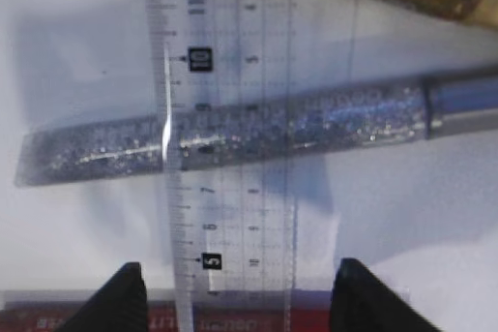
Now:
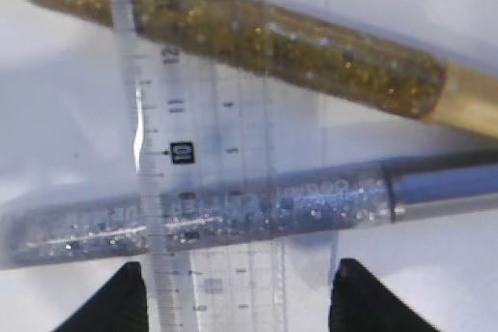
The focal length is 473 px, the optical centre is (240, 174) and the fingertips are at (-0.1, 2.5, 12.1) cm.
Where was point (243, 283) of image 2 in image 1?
[255, 204]
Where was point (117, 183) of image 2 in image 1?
[143, 99]
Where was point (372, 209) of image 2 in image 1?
[407, 121]
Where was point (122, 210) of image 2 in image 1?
[148, 124]
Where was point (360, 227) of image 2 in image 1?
[389, 144]
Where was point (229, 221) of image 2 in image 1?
[246, 136]
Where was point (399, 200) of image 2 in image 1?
[437, 112]
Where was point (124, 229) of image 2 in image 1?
[149, 145]
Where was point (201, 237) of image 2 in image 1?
[215, 152]
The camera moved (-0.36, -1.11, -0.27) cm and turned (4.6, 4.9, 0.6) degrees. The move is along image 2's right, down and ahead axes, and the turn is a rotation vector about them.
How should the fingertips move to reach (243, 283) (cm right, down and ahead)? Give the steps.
Same point in image 1: (255, 204)
Lens distortion: small
Corrected for the turn = (255, 204) rotated by (-4.6, -4.9, -0.6) degrees = (215, 243)
Parallax in y = 243 - 283 = -40 px
Pixels from centre = 243 - 174 = 69 px
Depth = (focal length * move down - pixels from centre * move ahead) / parallax = (473 * (-1.11) - 69 * (-0.27)) / (-40) = (-525.03 - (-18.63)) / (-40) = -506.4 / (-40) = 12.7 cm
Right of the camera = (x - centre x) * depth / focal length = (243 - 240) * 12.7 / 473 = 0.1 cm
Down from the camera = (y - centre y) * depth / focal length = (283 - 174) * 12.7 / 473 = 2.9 cm
Offset = (right, down, depth) - fingertips = (0.1, 2.9, 12.7) - (-0.1, 2.5, 12.1) = (0.2, 0.4, 0.6) cm
Between the fingers? yes
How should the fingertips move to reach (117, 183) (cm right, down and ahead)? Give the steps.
Same point in image 1: (143, 99)
Lens distortion: small
Corrected for the turn = (143, 99) rotated by (-4.6, -4.9, -0.6) degrees = (101, 138)
Parallax in y = 138 - 183 = -45 px
Pixels from centre = 138 - 174 = -36 px
Depth = (focal length * move down - pixels from centre * move ahead) / parallax = (473 * (-1.11) - (-36) * (-0.27)) / (-45) = (-525.03 - 9.72) / (-45) = -534.75 / (-45) = 11.9 cm
Right of the camera = (x - centre x) * depth / focal length = (117 - 240) * 11.9 / 473 = -3.1 cm
Down from the camera = (y - centre y) * depth / focal length = (183 - 174) * 11.9 / 473 = 0.2 cm
Offset = (right, down, depth) - fingertips = (-3.1, 0.2, 11.9) - (-0.1, 2.5, 12.1) = (-3.0, -2.3, -0.2) cm
Between the fingers? no
